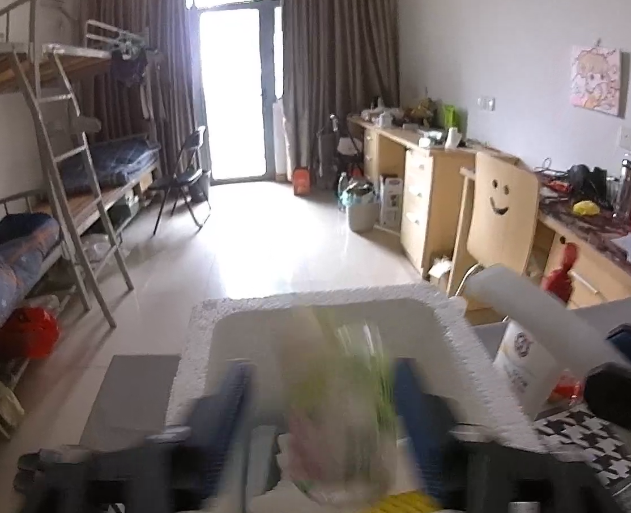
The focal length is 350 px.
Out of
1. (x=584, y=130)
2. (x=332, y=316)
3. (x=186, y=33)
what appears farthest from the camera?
(x=186, y=33)

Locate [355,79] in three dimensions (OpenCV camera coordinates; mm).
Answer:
(402, -1793, 3197)

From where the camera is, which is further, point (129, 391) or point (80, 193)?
point (80, 193)

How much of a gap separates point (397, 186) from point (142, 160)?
216.8 centimetres

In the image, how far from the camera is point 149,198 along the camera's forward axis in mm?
3008

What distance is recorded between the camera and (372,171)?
8.554 ft

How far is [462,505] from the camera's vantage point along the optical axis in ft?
0.190

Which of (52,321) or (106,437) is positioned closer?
(106,437)

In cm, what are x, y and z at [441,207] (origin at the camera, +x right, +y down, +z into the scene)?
(64.9, -26.0, 171.2)

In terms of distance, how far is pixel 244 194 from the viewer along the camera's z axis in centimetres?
332.1

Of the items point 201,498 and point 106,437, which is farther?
point 106,437

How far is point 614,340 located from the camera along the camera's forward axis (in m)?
0.095

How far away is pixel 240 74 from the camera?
319.1 centimetres

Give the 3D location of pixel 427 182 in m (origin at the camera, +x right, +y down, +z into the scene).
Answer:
(0.571, -0.380, 1.691)

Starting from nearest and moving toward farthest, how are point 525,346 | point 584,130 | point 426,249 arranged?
point 525,346, point 584,130, point 426,249

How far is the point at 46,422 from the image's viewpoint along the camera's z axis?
98.0 cm

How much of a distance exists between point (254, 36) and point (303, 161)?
57.05 inches

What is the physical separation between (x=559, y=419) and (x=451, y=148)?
1.604 meters

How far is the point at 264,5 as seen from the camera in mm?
2870

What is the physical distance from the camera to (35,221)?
1270mm

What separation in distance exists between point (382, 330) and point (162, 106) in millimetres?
3450

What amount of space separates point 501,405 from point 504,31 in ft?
7.116

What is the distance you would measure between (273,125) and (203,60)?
1.048 meters
